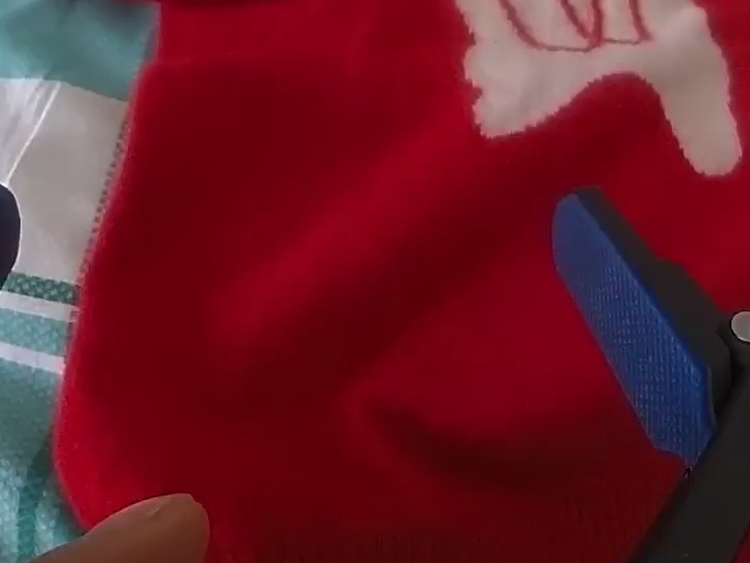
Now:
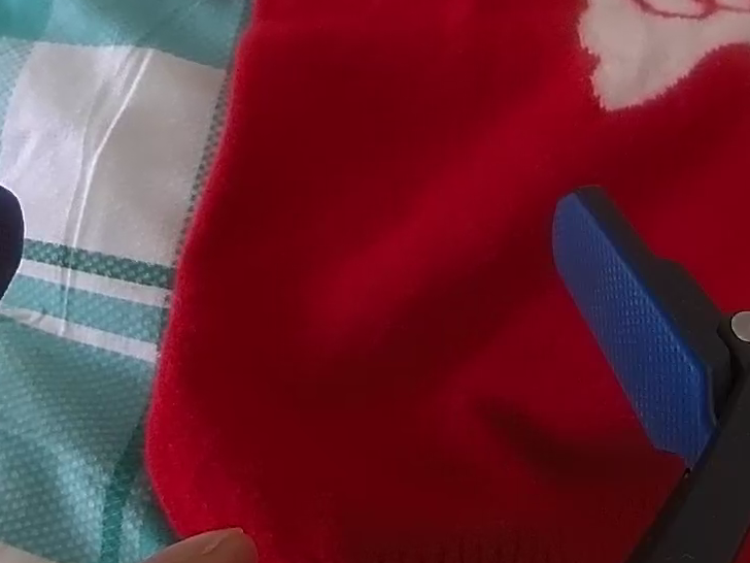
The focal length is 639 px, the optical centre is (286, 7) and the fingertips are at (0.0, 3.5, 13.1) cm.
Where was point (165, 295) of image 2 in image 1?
[71, 310]
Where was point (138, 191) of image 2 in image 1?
[46, 213]
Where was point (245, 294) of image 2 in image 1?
[144, 309]
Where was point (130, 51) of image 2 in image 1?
[39, 83]
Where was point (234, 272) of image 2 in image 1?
[136, 289]
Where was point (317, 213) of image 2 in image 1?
[212, 234]
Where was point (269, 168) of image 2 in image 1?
[166, 192]
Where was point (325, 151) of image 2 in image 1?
[219, 176]
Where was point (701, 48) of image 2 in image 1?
[584, 79]
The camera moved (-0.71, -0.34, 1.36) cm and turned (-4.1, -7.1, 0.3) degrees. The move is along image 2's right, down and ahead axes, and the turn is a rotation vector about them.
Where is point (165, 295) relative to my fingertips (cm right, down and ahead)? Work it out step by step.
In image 1: (71, 310)
Lens distortion: too large to triangulate
Depth by eye ~ 15.9 cm
Right of the camera ~ -3.3 cm
Down from the camera ~ 7.8 cm
Offset = (right, down, depth) - fingertips = (-3.3, 7.8, 15.9) - (0.0, 3.5, 13.1) = (-3.3, 4.3, 2.8) cm
Between the fingers? no
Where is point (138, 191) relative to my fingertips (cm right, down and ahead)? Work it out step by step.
In image 1: (46, 213)
Lens distortion: too large to triangulate
Depth by eye ~ 18.1 cm
Right of the camera ~ -4.4 cm
Down from the camera ~ 5.5 cm
Offset = (right, down, depth) - fingertips = (-4.4, 5.5, 18.1) - (0.0, 3.5, 13.1) = (-4.4, 2.0, 5.0) cm
Between the fingers? no
